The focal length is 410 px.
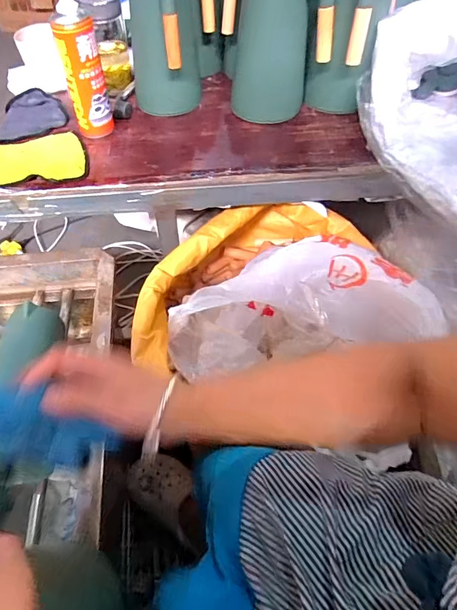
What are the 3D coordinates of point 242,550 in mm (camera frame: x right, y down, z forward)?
(10, 237, 454)

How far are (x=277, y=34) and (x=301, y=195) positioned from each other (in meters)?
0.279

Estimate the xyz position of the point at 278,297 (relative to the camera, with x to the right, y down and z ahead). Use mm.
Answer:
(71, -16, 627)

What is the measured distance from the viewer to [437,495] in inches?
18.89

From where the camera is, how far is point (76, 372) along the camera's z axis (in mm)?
346

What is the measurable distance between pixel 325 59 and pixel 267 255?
1.120ft

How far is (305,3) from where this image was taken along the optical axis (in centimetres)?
58.7

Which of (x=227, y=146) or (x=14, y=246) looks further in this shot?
(x=14, y=246)

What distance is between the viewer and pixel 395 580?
1.387ft

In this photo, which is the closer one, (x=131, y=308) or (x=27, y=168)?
(x=27, y=168)

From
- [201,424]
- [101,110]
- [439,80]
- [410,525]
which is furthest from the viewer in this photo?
[439,80]

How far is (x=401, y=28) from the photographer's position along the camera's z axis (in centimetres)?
67.4

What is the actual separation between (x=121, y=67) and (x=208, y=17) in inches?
8.52

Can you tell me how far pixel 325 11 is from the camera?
57.8cm

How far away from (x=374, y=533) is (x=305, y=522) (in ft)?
0.205

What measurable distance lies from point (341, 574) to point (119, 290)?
1096 mm

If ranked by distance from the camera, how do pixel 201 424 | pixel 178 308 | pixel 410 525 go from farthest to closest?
pixel 178 308
pixel 410 525
pixel 201 424

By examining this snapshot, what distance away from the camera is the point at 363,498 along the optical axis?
1.534ft

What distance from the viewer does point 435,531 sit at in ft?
1.491

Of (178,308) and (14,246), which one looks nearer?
(178,308)

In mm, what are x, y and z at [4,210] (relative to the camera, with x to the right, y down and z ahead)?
(-383, -161, 641)

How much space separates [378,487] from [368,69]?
0.620m

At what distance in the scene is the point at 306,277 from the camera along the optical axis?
620mm
